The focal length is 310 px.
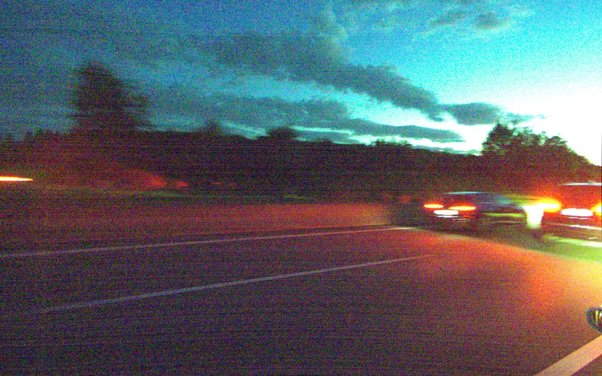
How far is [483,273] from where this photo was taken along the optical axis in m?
5.62

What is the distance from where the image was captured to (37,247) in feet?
22.2

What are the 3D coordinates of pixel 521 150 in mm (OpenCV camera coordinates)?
(50525, -8751, 71389)

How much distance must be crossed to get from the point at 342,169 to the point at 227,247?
1739 inches

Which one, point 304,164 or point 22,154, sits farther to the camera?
point 22,154

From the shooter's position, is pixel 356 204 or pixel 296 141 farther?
pixel 296 141

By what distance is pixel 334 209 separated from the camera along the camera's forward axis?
465 inches

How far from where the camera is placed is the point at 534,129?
7351 centimetres

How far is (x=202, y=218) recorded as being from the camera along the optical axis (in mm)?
9295

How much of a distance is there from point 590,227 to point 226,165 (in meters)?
44.0

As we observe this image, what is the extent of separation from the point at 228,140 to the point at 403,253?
41.2 m

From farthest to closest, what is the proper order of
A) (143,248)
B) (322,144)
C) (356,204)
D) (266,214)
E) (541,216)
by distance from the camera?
(322,144) > (356,204) > (266,214) > (143,248) > (541,216)

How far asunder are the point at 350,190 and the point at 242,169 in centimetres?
1621

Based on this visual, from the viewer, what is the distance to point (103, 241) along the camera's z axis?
766cm

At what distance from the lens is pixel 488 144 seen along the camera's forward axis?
233 ft

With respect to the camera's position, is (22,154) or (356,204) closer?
(356,204)

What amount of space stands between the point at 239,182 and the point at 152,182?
38.0ft

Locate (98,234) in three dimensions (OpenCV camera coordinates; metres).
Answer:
(-5.19, 1.07, 7.81)

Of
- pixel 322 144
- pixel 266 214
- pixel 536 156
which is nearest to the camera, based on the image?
pixel 266 214

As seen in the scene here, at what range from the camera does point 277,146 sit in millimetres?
45404

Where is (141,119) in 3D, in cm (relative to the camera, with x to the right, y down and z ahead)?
(-2305, -972, 4389)

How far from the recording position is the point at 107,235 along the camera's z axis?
7.91m

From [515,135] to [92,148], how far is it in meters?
79.7
